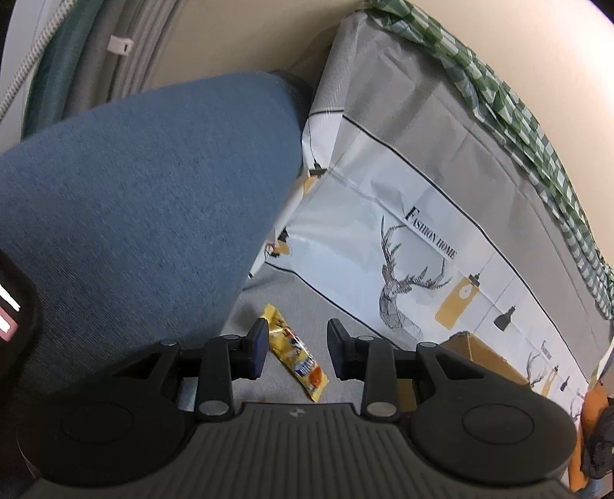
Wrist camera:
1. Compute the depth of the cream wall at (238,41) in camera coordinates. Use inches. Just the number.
20.6
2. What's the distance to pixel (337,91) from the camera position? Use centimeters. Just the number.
34.9
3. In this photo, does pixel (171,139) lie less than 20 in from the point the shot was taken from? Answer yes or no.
yes
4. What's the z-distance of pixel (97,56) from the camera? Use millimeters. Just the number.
323
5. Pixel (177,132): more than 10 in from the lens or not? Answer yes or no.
no
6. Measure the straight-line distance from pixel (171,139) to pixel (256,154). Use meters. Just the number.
0.093
